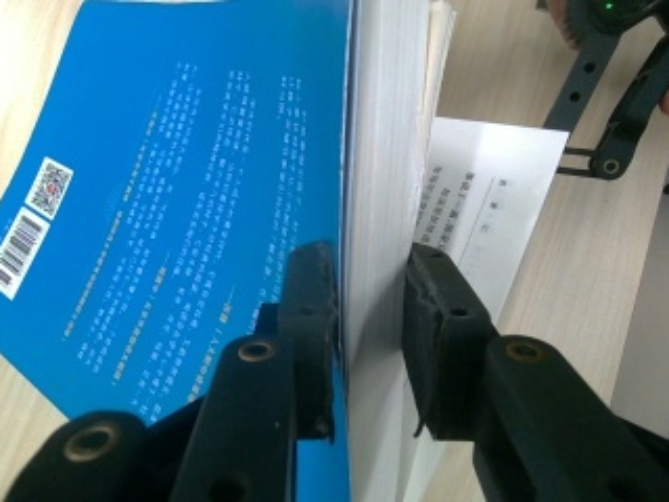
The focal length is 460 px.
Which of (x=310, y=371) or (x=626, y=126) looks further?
(x=626, y=126)

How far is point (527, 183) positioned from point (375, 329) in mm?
103

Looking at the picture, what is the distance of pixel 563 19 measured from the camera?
0.177 m

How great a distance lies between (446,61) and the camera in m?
0.269

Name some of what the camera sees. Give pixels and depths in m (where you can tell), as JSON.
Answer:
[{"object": "white page block", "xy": [381, 157], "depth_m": 0.090}, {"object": "blue cover", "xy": [162, 197]}]

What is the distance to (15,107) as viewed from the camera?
0.267 meters

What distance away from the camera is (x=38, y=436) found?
9.45 inches

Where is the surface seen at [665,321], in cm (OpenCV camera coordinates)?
(22.3, 4.7, 30.9)

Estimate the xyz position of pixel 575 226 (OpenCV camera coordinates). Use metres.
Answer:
(0.134, -0.013, 0.255)

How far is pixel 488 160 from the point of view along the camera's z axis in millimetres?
175

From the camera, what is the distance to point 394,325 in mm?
100

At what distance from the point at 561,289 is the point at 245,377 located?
230 mm

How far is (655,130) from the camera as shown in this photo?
263 millimetres

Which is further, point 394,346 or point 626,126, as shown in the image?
point 626,126

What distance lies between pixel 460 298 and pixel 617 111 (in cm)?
13.1

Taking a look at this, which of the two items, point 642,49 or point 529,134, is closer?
point 529,134

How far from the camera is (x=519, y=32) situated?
0.270 metres
